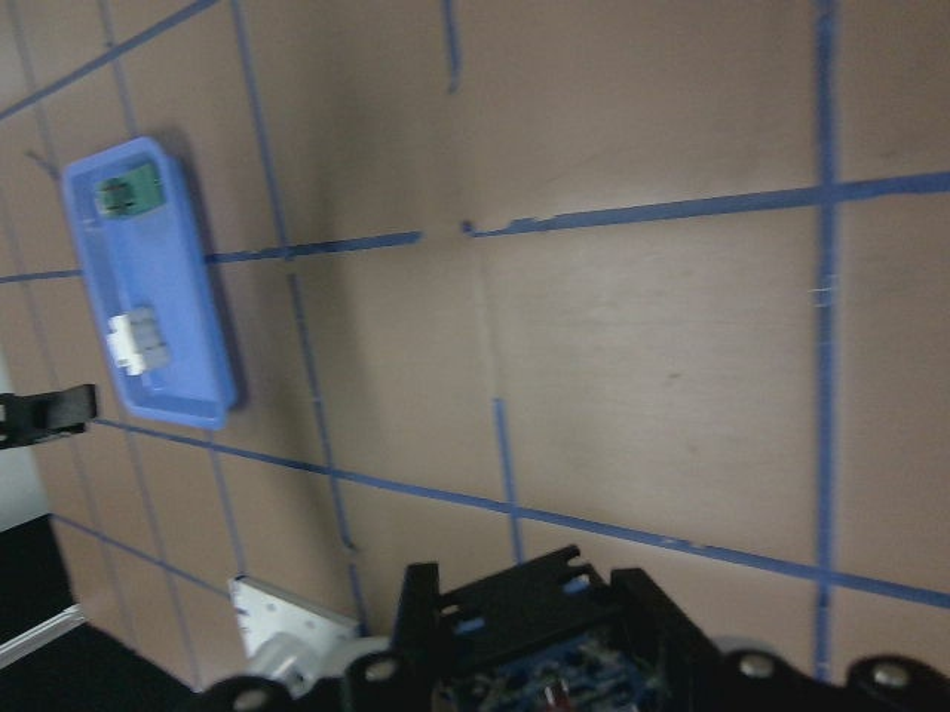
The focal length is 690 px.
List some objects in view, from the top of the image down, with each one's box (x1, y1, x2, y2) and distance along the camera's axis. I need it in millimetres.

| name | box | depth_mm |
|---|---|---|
| blue plastic tray | [62, 138, 236, 429] | 839 |
| white plastic part | [107, 307, 169, 375] | 867 |

